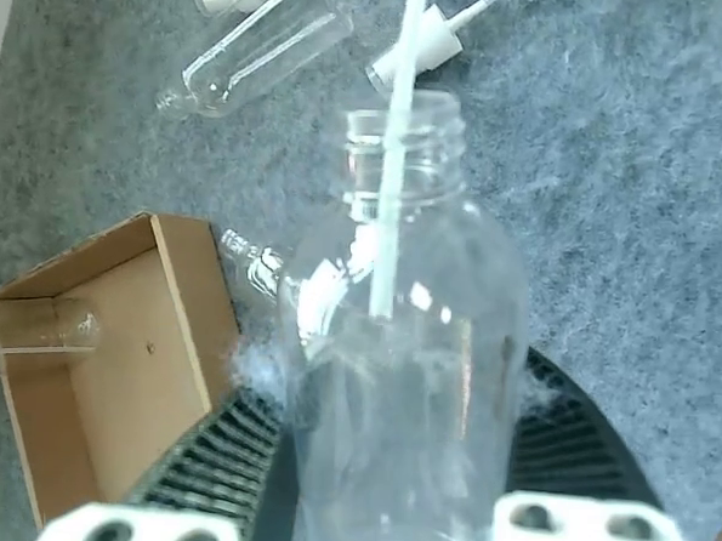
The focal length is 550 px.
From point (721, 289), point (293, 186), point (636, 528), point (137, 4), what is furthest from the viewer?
point (137, 4)

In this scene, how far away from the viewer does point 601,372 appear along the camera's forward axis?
0.750 feet

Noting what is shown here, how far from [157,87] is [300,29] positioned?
99 mm

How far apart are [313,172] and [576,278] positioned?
136 mm

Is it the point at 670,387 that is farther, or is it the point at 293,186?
the point at 293,186

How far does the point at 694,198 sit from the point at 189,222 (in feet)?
0.771

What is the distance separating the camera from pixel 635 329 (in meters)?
0.223

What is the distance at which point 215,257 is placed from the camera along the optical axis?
306mm

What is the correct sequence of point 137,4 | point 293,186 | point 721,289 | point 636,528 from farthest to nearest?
point 137,4 > point 293,186 > point 721,289 > point 636,528

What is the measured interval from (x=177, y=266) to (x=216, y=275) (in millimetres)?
29

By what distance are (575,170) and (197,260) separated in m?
0.189

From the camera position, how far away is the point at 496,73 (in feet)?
0.799

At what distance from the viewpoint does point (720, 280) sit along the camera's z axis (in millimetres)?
211

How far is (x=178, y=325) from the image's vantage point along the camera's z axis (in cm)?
31.8

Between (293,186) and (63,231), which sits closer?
(293,186)

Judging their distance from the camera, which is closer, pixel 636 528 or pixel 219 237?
pixel 636 528

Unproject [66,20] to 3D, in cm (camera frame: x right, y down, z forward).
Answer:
(-19.0, -16.1, 35.3)

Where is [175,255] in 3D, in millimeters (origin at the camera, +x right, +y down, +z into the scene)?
(-94, -8, 275)

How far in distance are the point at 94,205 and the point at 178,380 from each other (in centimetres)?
12.6

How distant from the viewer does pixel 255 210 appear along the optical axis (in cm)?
29.7

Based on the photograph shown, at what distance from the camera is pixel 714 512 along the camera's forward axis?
0.213 meters

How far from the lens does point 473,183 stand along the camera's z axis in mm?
249

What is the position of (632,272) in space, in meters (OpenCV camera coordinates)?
(0.109, 0.001, 0.223)
